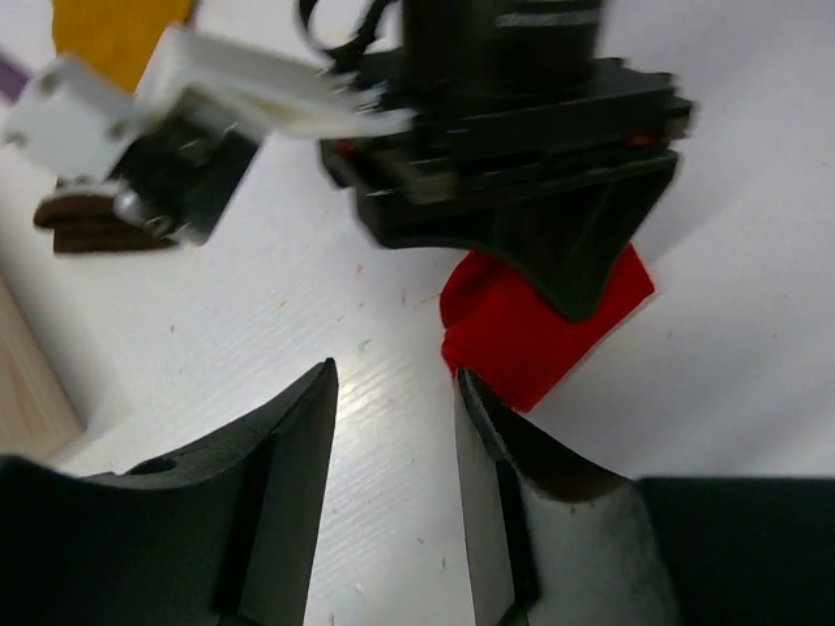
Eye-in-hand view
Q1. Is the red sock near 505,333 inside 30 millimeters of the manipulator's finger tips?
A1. Nope

